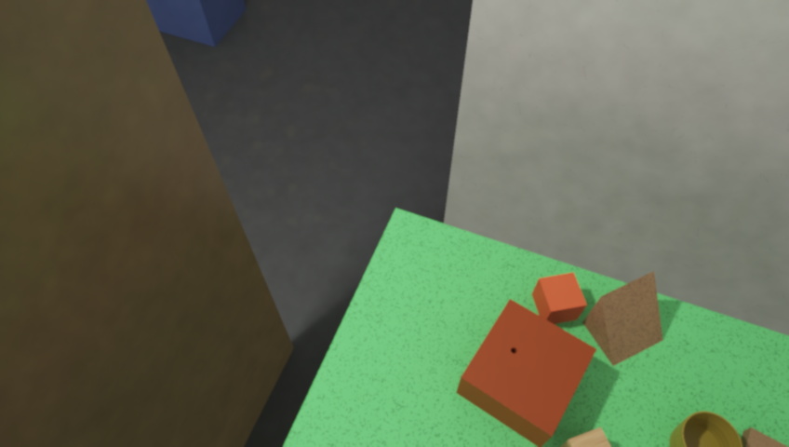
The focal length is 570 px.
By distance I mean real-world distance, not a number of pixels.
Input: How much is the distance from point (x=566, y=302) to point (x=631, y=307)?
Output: 2.7 inches
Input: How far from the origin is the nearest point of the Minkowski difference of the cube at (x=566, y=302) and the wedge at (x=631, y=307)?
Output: 0.3 inches
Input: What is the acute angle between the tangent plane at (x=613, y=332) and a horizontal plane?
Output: 51°
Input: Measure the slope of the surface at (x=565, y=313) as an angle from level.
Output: 89°
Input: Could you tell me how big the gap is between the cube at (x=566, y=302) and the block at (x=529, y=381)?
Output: 0.7 inches
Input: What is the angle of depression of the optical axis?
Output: 58°
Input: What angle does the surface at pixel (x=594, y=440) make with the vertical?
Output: 90°
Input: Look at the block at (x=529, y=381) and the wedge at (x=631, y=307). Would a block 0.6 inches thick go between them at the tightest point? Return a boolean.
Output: true
